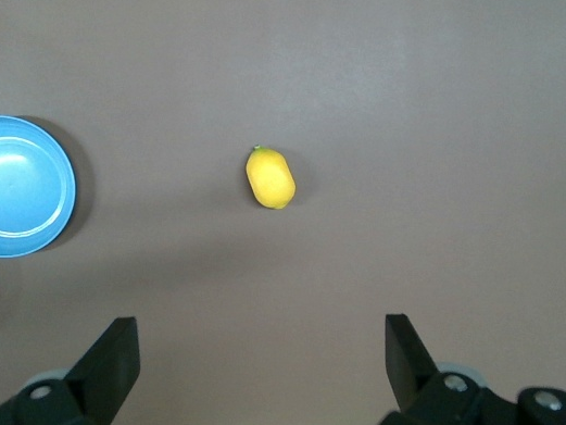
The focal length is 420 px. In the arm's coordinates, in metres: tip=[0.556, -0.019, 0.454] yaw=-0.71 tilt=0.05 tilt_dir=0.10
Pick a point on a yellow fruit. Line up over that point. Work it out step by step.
Yellow fruit: at (269, 176)
Going straight down, the gripper lands at: (269, 188)
Error right in the picture ≈ 0.001 m
Error up in the picture ≈ 0.016 m
Picture right, in the arm's axes = (cos(yaw), sin(yaw)) = (cos(-0.71), sin(-0.71)) = (0.758, -0.652)
Picture up, in the arm's axes = (-sin(yaw), cos(yaw)) = (0.652, 0.758)
Move = error right × picture right + error up × picture up = 0.001 × (0.758, -0.652) + 0.016 × (0.652, 0.758) = (0.011, 0.011) m
Target = tip + move = (0.556, -0.019) + (0.011, 0.011) = (0.567, -0.008) m
Distance to move = √(0.011² + 0.011²) = 0.016 m
Already lined up (within 0.02 m)? 0.016 < 0.02, so yes
